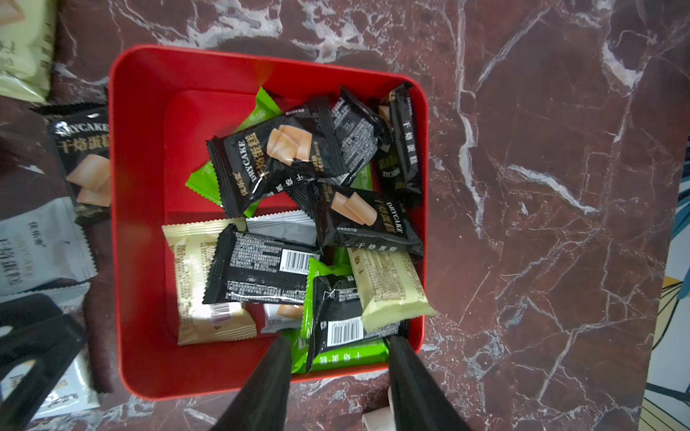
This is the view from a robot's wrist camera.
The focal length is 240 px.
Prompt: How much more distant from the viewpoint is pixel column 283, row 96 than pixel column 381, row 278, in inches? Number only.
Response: 1.5

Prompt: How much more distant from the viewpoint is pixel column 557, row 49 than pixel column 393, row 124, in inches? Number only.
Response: 3.4

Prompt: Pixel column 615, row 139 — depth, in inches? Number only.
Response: 10.8

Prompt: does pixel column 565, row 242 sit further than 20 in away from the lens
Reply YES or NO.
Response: NO.

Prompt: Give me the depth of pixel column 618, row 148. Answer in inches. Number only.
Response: 10.9

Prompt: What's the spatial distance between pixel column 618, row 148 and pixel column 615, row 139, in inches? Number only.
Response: 0.4

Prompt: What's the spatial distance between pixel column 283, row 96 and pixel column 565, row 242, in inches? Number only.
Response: 12.8

